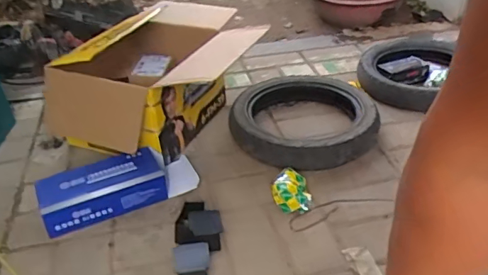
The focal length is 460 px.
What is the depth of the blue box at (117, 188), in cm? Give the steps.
Edge pixels: (40, 213), (190, 162)
Physical span ≈ 32.3 cm
Apparent span = √((190 − 40)² + (213 − 162)²) = 158 px
Depth = focal length × physical span / apparent span = 460 × 32.3 / 158 = 94.0 cm
